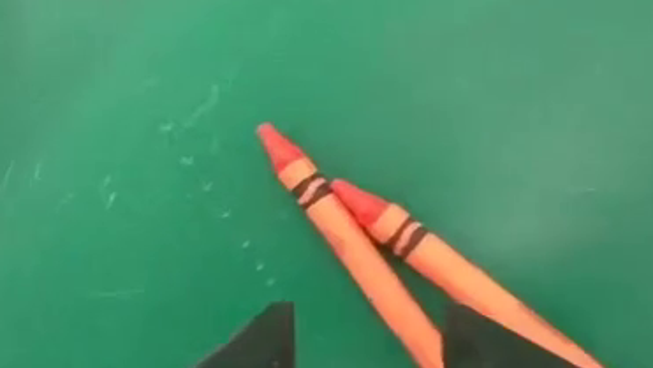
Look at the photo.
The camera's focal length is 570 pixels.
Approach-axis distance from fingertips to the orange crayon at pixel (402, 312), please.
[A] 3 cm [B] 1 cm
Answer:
[A]
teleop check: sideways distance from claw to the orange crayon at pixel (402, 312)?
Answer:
right by 1 cm
